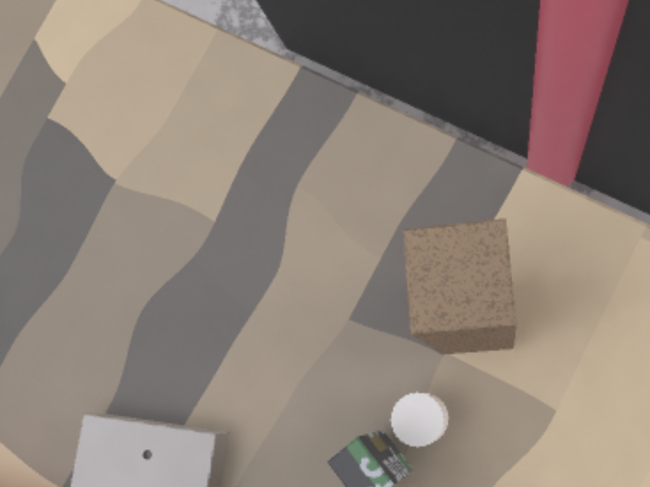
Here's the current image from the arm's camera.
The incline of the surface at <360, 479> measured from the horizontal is 0°.
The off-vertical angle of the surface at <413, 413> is 90°.
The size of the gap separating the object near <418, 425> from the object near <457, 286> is 0.018 meters.
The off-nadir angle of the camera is 19°.
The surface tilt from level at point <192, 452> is 0°.
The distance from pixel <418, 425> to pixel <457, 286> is 0.096 meters.
